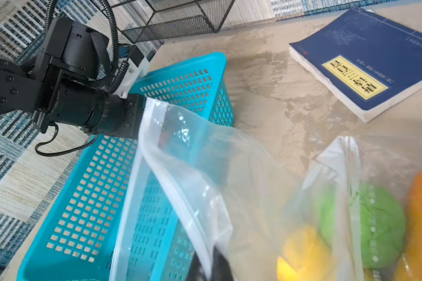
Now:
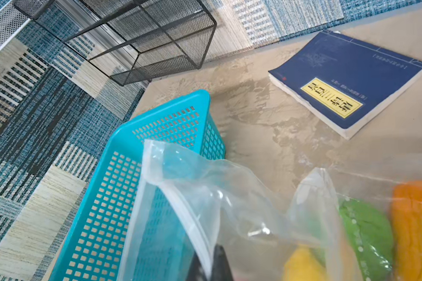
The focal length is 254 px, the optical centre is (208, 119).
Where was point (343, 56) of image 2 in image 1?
[373, 36]
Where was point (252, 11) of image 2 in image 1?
out of view
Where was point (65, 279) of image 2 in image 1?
[61, 222]
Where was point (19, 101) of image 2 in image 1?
[28, 44]
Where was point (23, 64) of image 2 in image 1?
[35, 5]
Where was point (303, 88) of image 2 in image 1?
[324, 65]
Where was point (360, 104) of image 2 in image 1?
[385, 87]
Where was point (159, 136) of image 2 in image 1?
[167, 97]
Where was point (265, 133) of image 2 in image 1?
[277, 107]
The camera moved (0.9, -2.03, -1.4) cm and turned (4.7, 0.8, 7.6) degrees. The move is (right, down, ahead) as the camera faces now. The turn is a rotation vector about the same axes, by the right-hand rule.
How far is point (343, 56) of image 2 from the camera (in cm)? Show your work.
Same point in image 1: (373, 36)
Lens distortion: small, but non-square pixels can throw off triangulation
Estimated depth ≈ 39.6 cm
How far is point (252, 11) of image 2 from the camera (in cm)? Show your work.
Same point in image 1: out of view, so can't triangulate
Estimated depth ≈ 53.9 cm
